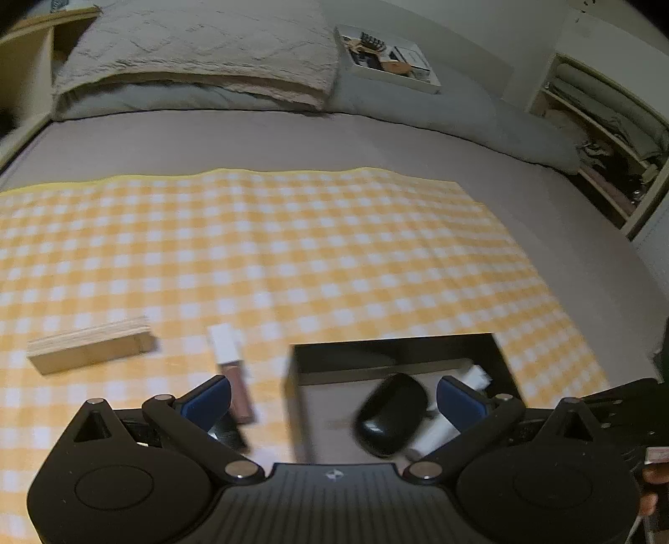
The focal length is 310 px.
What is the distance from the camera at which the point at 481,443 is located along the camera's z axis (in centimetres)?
6.9

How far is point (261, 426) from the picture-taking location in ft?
0.791

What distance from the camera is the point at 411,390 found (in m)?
0.263

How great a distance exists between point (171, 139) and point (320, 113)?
1.377ft

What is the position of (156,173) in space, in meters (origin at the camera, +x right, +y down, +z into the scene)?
(-0.283, -0.211, 0.409)

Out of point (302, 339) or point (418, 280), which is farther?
point (418, 280)

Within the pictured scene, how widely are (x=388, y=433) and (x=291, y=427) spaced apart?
7.8 centimetres

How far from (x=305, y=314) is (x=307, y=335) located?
2.7cm

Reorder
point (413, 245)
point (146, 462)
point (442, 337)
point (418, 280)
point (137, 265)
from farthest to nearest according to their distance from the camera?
point (413, 245), point (418, 280), point (137, 265), point (442, 337), point (146, 462)

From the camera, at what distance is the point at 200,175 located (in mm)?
427

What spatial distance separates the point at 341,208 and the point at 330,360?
28.4 cm

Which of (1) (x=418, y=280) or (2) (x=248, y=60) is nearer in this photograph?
(1) (x=418, y=280)

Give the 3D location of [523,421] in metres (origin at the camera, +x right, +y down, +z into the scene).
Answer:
(0.059, 0.036, 0.080)

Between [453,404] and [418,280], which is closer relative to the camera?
[453,404]

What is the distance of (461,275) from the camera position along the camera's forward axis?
431 mm

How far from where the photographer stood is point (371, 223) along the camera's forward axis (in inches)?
17.72

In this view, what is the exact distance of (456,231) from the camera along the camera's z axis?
1.643 feet

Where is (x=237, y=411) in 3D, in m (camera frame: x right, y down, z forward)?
(-0.076, 0.083, 0.228)

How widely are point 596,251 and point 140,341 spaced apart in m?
1.107

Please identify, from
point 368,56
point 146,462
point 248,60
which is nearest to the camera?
point 146,462

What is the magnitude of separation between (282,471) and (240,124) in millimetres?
723

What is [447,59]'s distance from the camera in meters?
0.936

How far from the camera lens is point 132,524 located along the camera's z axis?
0.037 meters
